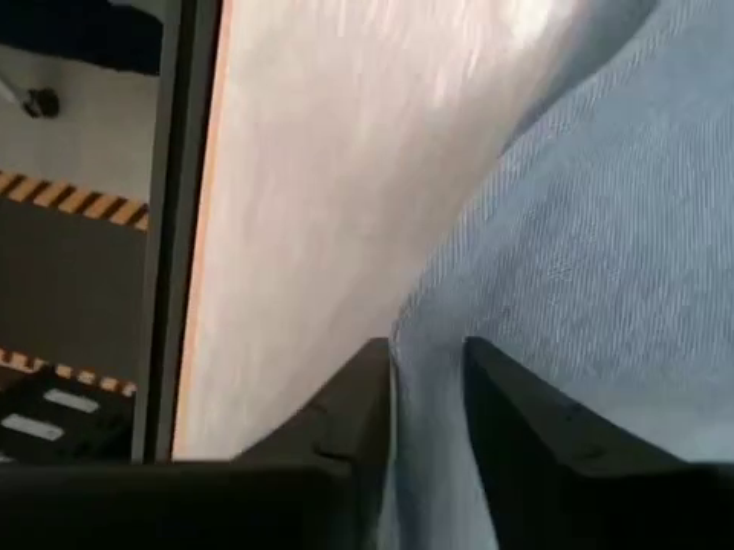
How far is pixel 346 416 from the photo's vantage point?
6.9 cm

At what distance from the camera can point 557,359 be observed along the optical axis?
0.432 ft

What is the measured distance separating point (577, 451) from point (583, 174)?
0.088 m

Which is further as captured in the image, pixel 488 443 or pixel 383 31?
pixel 383 31

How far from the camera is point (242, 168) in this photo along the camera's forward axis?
7.63 inches

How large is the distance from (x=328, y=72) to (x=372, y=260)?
0.235 feet

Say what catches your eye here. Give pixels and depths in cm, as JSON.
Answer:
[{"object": "denim", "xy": [682, 229], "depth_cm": 12.6}]

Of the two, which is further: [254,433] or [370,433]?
[254,433]

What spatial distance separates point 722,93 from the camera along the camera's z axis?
12.1 cm

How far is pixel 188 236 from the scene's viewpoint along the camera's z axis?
0.202m

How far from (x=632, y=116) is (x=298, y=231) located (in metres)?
0.122

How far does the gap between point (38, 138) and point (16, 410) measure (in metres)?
0.987

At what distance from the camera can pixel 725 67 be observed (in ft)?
0.394

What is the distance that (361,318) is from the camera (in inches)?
8.03

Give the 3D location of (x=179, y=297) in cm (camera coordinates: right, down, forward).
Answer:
(-7.9, 0.9, 21.0)

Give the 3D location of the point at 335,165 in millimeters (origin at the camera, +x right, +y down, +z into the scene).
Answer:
(-12, -41, 188)

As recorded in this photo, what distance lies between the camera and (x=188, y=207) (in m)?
0.198

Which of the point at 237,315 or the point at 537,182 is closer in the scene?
the point at 537,182
